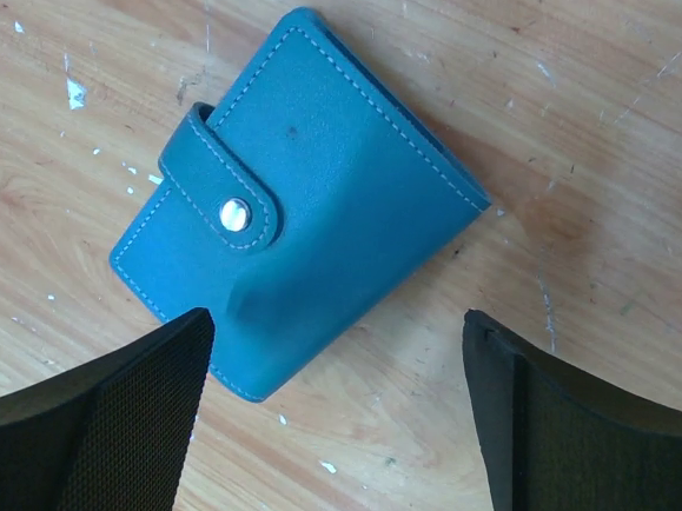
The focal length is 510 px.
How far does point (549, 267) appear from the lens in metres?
0.149

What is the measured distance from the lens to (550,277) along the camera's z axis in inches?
5.90

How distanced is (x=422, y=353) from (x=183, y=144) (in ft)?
0.330

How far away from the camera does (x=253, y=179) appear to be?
0.142 meters

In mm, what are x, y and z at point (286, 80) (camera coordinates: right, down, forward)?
(-14, -46, 134)

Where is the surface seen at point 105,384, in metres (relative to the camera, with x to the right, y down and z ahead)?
(-0.042, 0.023, 0.090)

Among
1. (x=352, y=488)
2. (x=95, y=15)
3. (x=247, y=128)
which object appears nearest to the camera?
(x=247, y=128)

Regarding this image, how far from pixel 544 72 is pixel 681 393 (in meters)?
0.105

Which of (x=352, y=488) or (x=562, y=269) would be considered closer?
(x=562, y=269)

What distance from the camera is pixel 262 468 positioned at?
20.8cm

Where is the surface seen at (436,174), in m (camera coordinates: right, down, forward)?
(0.025, -0.021, 0.132)

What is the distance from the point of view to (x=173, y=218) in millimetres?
157

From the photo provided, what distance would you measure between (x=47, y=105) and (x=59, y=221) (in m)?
0.044

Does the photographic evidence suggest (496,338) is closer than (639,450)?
No

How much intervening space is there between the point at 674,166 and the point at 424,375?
0.097 m

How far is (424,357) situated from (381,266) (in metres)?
0.044

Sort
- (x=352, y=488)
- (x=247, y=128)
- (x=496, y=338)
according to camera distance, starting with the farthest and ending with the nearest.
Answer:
(x=352, y=488) → (x=247, y=128) → (x=496, y=338)

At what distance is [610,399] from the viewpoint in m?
0.081

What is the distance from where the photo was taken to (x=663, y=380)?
0.490 ft

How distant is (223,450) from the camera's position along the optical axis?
211 mm

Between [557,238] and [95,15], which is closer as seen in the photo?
[557,238]

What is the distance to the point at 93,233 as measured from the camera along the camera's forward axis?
195 mm

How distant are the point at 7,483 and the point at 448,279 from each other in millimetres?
123
